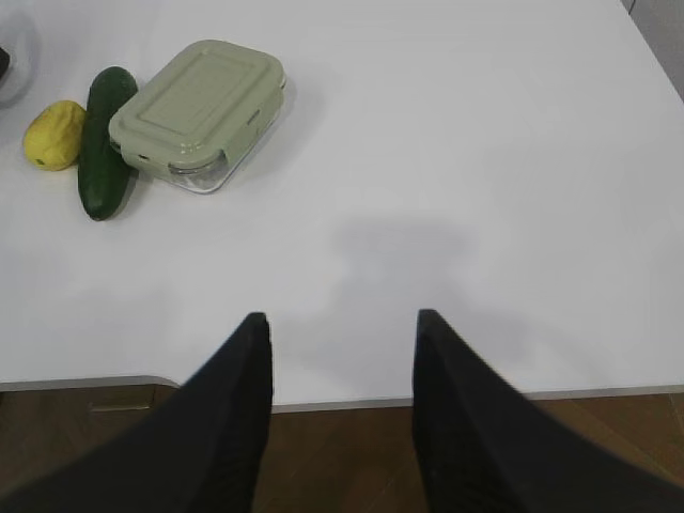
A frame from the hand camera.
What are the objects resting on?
A smooth white tabletop
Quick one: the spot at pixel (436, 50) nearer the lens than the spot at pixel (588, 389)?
no
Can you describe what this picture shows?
A dark two-fingered gripper reaches over a white table with a lidded container, a cucumber and a lemon near the upper left.
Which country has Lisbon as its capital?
Lisbon is the capital of Portugal.
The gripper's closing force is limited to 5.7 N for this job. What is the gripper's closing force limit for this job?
The closing force limit is 5.7 N.
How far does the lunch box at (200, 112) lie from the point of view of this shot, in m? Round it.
0.41 meters
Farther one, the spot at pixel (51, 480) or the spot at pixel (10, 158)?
the spot at pixel (10, 158)
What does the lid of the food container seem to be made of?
The lid seems to be made of plastic.
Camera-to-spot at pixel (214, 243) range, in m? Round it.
0.41 meters
